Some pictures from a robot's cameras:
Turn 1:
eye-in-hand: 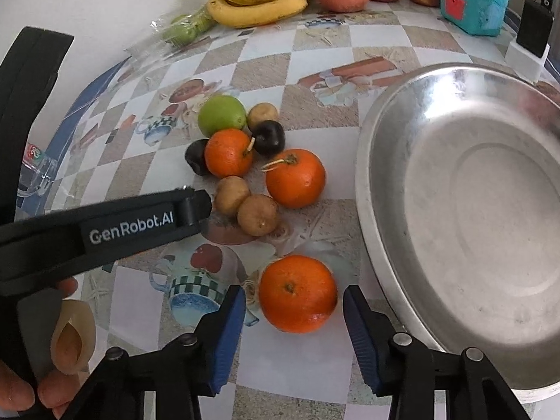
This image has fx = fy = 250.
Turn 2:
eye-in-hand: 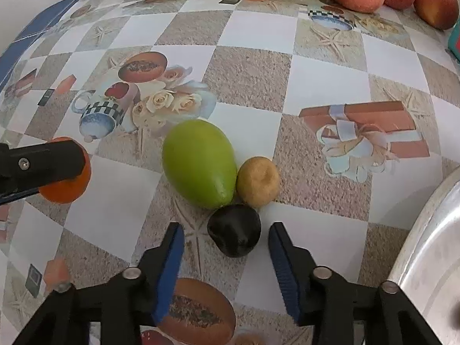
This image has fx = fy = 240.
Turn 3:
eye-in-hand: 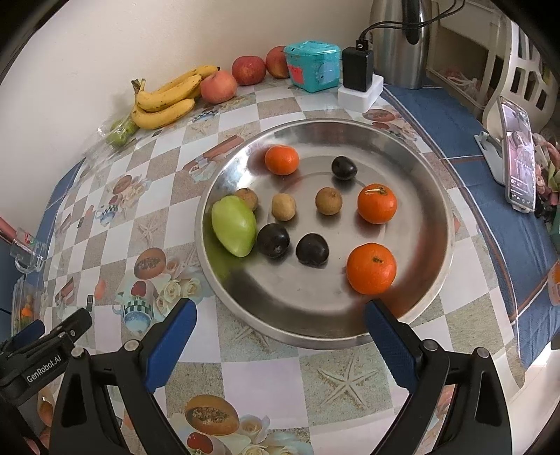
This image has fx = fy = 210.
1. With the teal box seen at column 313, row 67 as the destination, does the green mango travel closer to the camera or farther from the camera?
Farther.
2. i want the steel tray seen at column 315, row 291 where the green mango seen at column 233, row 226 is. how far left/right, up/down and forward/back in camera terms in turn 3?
67 millimetres left; 53 millimetres up; 0 millimetres forward.
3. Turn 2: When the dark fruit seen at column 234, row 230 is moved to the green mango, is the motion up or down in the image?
Up.
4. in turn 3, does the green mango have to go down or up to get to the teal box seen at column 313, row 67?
Up.
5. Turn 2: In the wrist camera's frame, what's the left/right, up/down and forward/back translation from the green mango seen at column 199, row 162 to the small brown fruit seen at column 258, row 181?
29 millimetres right; 9 millimetres down; 4 millimetres forward.
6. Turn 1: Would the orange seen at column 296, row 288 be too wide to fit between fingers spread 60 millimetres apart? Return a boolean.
False
